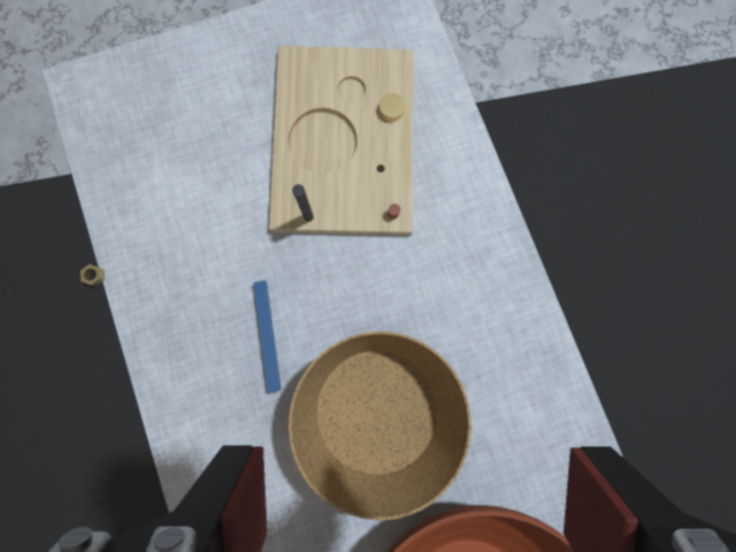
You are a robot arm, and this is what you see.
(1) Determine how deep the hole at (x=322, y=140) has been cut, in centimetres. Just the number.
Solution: 0.5
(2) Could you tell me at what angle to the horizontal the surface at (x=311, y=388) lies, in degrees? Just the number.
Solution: 76
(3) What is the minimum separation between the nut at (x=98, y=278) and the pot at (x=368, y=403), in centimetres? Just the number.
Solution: 16.6
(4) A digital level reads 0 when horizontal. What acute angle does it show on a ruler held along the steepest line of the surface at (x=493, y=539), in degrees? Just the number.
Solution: 34
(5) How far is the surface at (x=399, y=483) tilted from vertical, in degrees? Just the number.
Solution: 15
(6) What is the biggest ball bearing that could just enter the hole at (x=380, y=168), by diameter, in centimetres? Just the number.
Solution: 0.6
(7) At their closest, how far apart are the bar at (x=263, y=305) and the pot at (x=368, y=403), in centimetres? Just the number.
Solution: 2.4
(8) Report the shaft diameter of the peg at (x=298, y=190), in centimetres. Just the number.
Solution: 0.7
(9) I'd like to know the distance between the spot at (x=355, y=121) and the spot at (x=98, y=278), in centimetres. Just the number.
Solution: 21.4
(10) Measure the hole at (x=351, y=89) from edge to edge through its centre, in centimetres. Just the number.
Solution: 2.1
